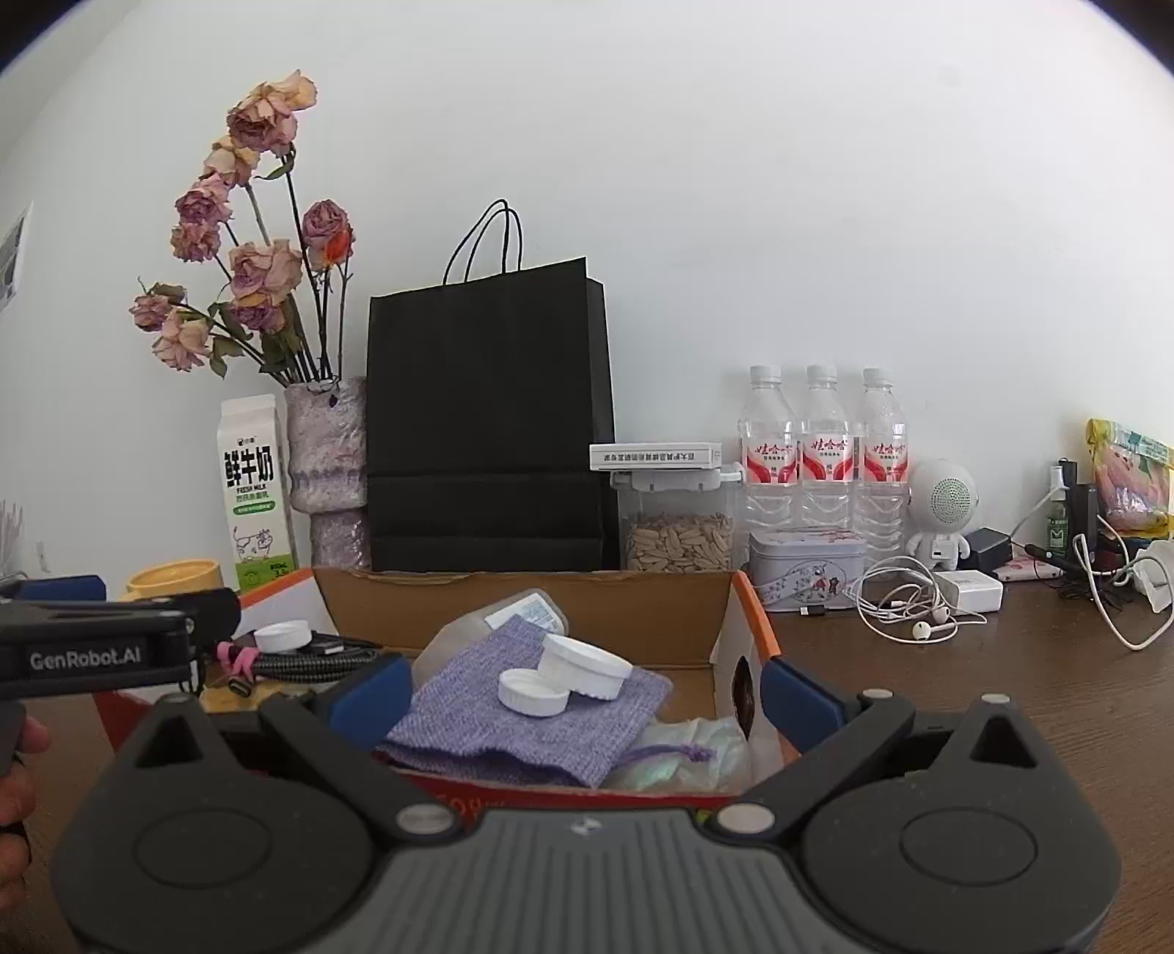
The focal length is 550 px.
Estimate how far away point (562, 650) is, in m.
0.22
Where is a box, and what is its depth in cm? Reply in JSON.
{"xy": [797, 568], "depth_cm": 45.4}
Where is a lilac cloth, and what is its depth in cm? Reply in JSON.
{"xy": [458, 730], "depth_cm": 18.3}
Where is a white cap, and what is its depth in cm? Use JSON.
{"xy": [523, 690], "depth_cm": 21.1}
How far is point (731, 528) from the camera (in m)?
0.49
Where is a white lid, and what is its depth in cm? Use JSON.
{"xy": [596, 660], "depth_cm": 22.0}
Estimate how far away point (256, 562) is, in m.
0.54
